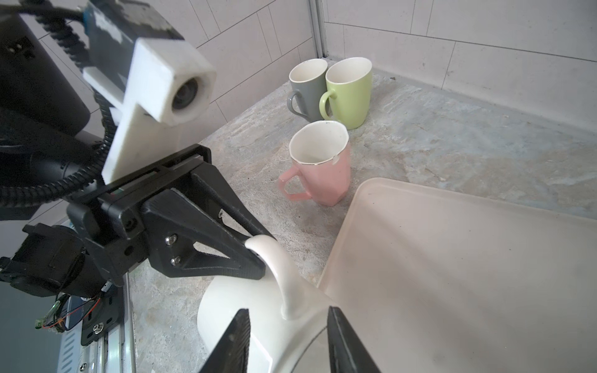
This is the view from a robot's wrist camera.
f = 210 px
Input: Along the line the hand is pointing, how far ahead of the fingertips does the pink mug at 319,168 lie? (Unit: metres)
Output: Roughly 0.210 metres.
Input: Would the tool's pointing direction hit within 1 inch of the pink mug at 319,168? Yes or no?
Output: no
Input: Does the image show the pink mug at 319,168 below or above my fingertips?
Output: Above.
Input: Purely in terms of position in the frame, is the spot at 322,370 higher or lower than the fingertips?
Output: Lower.
